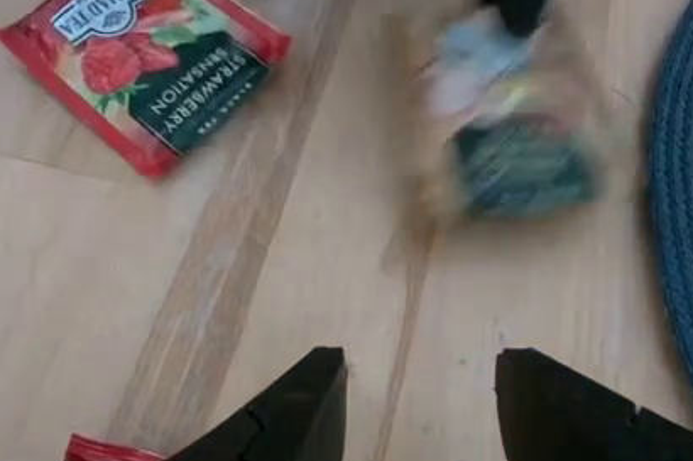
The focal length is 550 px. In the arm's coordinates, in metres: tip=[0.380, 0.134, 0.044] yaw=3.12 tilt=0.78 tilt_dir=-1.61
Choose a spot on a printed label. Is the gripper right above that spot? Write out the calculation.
Printed label: at (100, 12)
Spot straight below the gripper: (401, 400)
Offset right in the image ≈ -0.101 m
Offset up in the image ≈ 0.124 m
Image right, in the arm's axes = (cos(yaw), sin(yaw)) = (cos(3.12), sin(3.12)) = (-1.000, 0.022)
Image up, in the arm's axes = (-sin(yaw), cos(yaw)) = (-0.022, -1.000)
Move = offset right × image right + offset up × image up = -0.101 × (-1.000, 0.022) + 0.124 × (-0.022, -1.000) = (0.098, -0.126) m
Goal = tip + move = (0.380, 0.134) + (0.098, -0.126) = (0.478, 0.008) m
Length of the move = √(0.098² + (-0.126)²) = 0.160 m
Lined up (within 0.02 m)? 0.160 ≥ 0.02, so no
